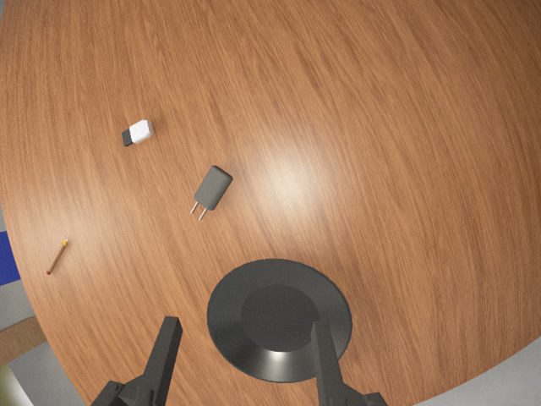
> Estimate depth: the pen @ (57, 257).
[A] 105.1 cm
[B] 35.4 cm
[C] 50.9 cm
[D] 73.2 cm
[B]
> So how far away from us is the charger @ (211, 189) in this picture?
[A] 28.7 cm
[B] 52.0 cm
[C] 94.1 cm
[A]
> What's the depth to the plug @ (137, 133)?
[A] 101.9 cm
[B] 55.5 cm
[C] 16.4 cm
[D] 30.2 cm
[D]
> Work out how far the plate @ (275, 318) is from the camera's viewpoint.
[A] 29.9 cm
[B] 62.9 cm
[A]
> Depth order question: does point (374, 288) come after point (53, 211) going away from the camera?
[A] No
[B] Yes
[A]
